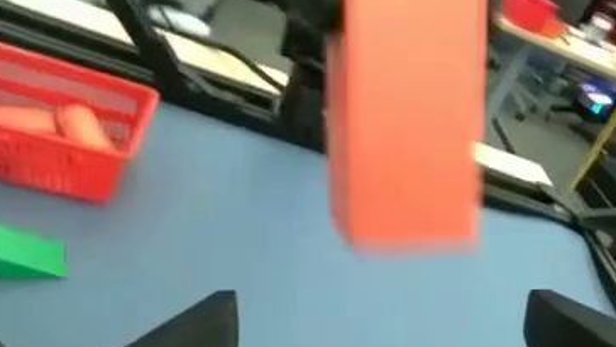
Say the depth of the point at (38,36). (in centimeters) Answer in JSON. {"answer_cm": 57.8}
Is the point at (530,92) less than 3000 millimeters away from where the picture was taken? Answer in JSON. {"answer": false}
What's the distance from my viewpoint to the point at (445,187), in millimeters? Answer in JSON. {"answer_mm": 126}
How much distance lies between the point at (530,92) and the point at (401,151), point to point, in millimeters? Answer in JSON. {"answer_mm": 3778}
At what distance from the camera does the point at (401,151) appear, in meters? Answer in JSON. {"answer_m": 0.123}
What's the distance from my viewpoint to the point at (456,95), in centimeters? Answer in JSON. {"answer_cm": 12.3}
